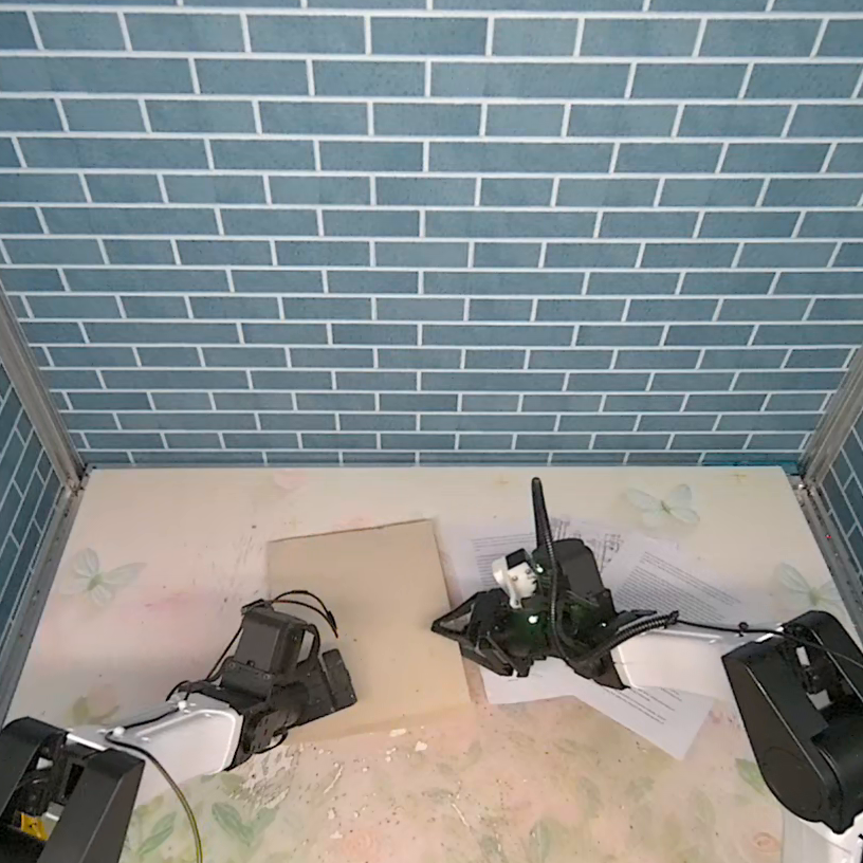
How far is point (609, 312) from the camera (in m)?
1.065
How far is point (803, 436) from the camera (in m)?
1.250
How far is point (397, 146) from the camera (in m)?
0.891
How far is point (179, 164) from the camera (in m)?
0.908
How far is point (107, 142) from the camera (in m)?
0.893
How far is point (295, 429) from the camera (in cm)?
123.6
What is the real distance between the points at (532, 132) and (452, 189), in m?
0.111
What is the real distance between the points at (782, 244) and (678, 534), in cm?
41.6
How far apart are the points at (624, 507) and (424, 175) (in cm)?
57.3
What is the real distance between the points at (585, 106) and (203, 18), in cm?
41.3
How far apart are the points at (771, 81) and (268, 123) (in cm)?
55.3
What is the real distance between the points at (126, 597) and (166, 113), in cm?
60.9
